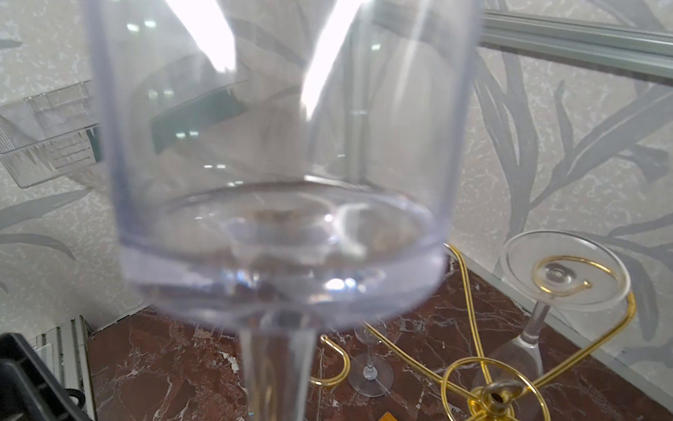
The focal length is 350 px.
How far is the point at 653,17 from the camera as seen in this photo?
0.460 m

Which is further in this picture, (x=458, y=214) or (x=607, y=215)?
(x=458, y=214)

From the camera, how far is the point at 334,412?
52.4cm

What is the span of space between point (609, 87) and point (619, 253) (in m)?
0.213

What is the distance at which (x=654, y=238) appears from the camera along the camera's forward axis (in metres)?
0.532

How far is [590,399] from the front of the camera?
55.4cm

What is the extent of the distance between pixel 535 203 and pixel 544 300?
408 mm

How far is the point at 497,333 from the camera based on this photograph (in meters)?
0.634

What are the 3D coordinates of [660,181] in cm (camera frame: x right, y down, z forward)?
(37.4, -2.8, 50.7)

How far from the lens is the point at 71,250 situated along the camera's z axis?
593 mm

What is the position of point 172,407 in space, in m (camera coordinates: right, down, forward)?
(-0.269, 0.304, 0.521)

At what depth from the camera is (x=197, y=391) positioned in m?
0.542

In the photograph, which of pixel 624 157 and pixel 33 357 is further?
pixel 624 157

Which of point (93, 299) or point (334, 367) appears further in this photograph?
point (93, 299)

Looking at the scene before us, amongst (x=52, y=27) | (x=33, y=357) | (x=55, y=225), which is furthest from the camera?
(x=55, y=225)

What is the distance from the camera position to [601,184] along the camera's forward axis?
0.556 metres

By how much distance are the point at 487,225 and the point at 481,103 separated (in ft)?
0.696

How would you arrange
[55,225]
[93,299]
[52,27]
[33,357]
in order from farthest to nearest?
[93,299], [55,225], [52,27], [33,357]

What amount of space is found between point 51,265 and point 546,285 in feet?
2.466

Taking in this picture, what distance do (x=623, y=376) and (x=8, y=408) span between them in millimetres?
750

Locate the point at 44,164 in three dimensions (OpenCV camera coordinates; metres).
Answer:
(-0.479, -0.073, 0.510)

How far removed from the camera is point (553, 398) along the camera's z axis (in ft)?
1.813

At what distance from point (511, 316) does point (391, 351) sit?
0.216 m
